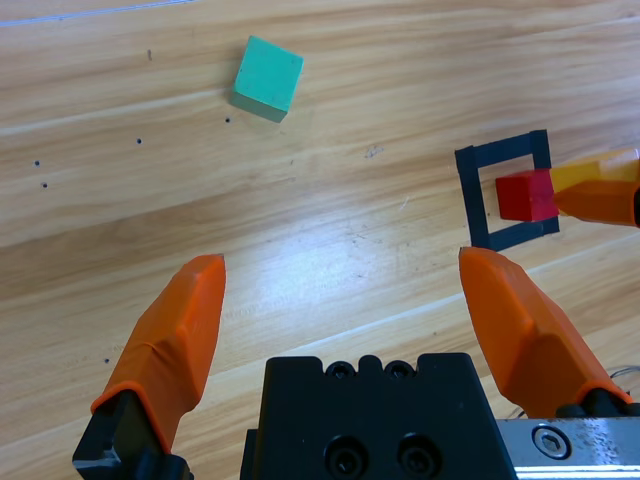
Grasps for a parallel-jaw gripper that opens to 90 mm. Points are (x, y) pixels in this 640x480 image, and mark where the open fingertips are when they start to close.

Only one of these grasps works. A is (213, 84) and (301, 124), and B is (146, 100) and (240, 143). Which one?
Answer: A

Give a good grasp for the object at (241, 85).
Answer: [[224, 71], [302, 102]]

